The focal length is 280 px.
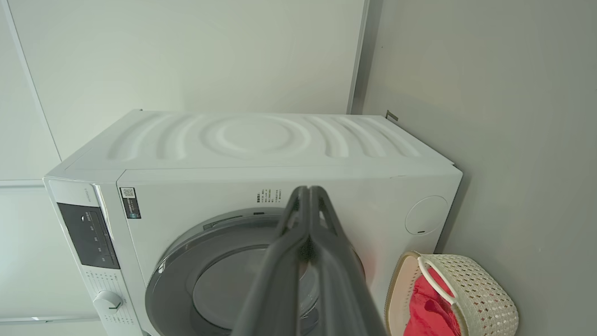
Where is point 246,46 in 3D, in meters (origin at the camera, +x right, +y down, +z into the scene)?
(-0.172, -0.398, 0.904)

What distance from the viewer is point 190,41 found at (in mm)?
869

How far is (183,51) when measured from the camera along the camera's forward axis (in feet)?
2.876

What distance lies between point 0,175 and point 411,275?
1.348 m

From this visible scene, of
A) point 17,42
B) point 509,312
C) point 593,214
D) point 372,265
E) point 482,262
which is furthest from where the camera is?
point 17,42

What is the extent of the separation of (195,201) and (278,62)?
64.9 cm

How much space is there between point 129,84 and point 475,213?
3.409ft

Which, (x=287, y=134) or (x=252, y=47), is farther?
(x=252, y=47)

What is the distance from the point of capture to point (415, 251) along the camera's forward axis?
0.618 meters

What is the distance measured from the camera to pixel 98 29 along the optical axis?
807 millimetres

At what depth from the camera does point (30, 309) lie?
3.854ft

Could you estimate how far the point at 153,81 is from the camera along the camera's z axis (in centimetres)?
90.1

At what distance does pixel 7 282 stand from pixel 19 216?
1.246ft

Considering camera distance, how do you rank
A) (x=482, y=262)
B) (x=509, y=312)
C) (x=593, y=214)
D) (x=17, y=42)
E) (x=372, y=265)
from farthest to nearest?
(x=17, y=42) > (x=372, y=265) > (x=482, y=262) > (x=509, y=312) > (x=593, y=214)

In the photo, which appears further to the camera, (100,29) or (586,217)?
(100,29)

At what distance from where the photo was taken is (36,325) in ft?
3.899

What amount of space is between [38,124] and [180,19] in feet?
1.908

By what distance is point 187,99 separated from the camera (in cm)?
94.6

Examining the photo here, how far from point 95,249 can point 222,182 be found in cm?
27.1

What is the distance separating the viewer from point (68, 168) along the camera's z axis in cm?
44.6

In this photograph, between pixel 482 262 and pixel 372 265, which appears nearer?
pixel 482 262

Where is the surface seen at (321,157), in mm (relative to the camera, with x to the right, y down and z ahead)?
(42, -20, 518)

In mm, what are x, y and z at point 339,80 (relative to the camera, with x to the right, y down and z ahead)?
(150, -318, 1005)
